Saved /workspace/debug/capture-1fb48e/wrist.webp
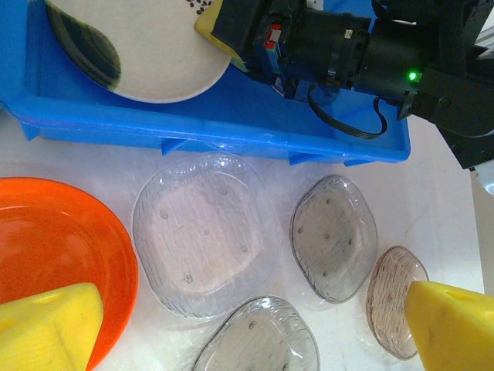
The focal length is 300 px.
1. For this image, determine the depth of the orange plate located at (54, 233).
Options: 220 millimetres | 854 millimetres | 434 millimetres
220 millimetres
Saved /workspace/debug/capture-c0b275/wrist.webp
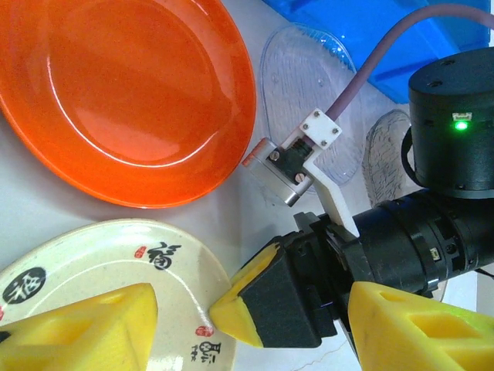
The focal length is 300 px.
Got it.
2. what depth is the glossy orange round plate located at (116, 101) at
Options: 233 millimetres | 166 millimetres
166 millimetres
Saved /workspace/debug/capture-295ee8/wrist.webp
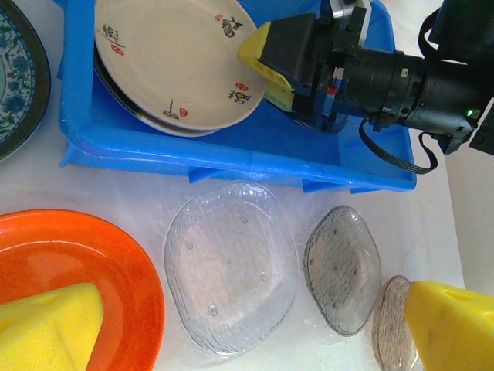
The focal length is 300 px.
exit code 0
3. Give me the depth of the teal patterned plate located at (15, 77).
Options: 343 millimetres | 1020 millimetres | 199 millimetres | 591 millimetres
199 millimetres
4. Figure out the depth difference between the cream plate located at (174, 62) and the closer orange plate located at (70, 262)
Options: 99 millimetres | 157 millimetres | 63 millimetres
63 millimetres
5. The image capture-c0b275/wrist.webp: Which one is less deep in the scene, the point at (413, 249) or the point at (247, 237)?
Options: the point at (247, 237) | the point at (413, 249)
the point at (413, 249)
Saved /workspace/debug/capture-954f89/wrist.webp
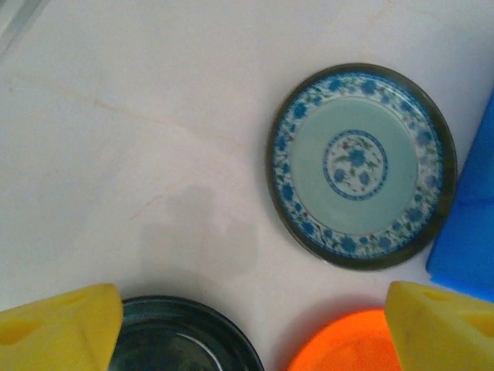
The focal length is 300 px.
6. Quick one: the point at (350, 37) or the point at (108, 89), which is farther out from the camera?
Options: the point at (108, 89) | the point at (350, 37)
the point at (350, 37)
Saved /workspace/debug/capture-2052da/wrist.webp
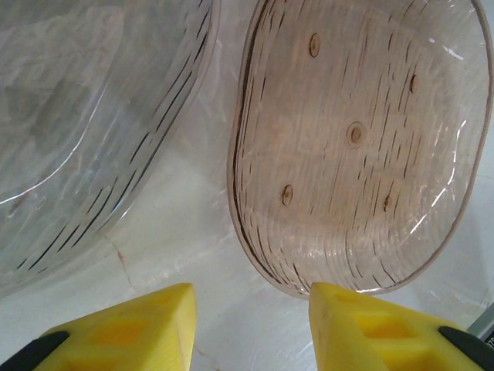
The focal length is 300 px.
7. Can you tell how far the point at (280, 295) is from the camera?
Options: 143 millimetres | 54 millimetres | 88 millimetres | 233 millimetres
143 millimetres
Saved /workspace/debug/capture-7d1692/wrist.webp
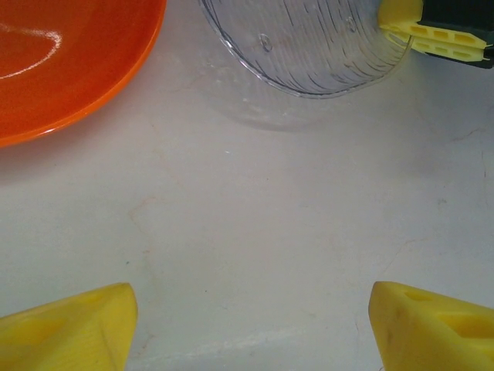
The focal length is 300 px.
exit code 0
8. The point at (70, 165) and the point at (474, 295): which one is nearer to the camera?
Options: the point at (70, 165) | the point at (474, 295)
the point at (70, 165)
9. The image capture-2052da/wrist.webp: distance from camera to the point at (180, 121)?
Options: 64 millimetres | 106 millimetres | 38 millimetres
106 millimetres
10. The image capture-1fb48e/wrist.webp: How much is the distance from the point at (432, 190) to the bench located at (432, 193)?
7 millimetres.
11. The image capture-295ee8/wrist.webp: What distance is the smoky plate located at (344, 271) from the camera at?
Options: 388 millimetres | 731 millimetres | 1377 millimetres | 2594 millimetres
388 millimetres
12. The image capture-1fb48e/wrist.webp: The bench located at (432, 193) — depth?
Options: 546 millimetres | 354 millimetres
546 millimetres
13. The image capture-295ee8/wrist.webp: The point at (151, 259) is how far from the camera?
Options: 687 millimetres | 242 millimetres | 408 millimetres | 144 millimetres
242 millimetres
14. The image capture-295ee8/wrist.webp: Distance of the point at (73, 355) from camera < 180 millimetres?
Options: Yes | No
Yes
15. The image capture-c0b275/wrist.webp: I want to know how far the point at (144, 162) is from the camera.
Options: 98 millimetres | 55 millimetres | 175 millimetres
175 millimetres
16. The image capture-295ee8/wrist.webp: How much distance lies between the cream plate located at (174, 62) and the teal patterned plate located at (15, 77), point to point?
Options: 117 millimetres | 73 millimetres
117 millimetres
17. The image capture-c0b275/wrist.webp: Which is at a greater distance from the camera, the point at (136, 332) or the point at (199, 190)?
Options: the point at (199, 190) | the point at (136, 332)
the point at (199, 190)
